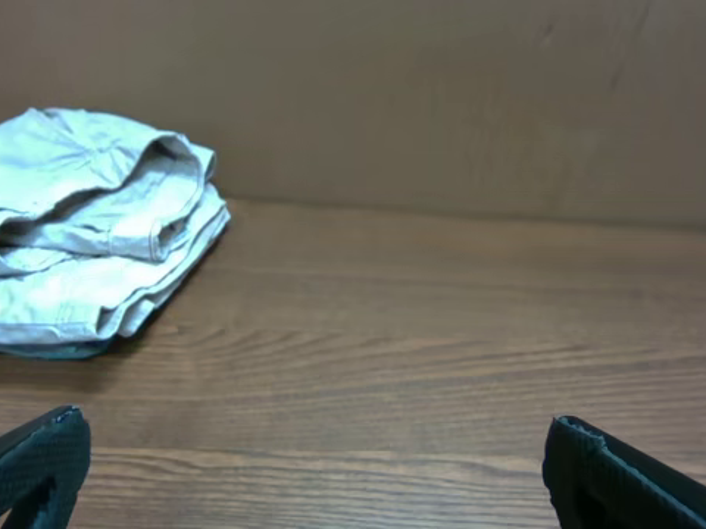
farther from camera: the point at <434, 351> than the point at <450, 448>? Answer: Yes.
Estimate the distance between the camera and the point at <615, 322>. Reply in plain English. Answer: The depth at the point at <615, 322> is 497 mm.
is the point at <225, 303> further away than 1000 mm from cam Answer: No.
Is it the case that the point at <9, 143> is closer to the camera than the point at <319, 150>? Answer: Yes.
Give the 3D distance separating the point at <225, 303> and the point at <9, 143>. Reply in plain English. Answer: The point at <225, 303> and the point at <9, 143> are 258 mm apart.
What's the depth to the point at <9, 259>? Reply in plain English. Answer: Seen from the camera, the point at <9, 259> lies at a depth of 343 mm.
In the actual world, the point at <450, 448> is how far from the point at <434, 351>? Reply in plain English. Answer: The distance from the point at <450, 448> to the point at <434, 351> is 99 mm.
